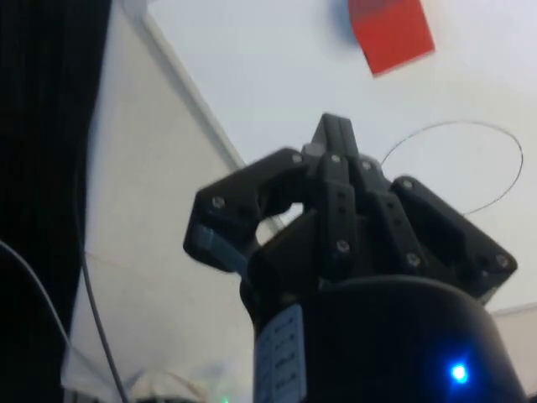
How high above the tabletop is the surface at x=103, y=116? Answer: 0 centimetres.
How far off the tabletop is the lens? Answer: 41 centimetres.
